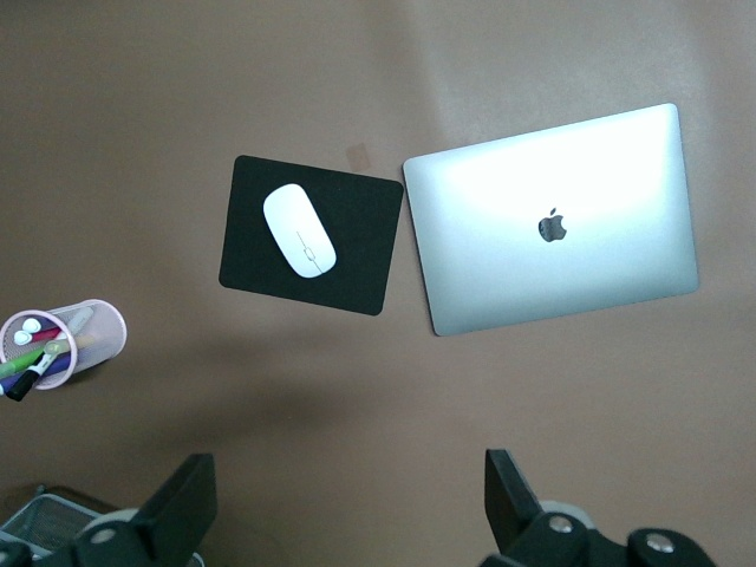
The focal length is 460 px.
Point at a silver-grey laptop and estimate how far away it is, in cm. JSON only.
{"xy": [565, 219], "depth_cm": 51.5}
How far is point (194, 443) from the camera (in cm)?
59.9
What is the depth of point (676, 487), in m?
0.550
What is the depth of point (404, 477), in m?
0.580
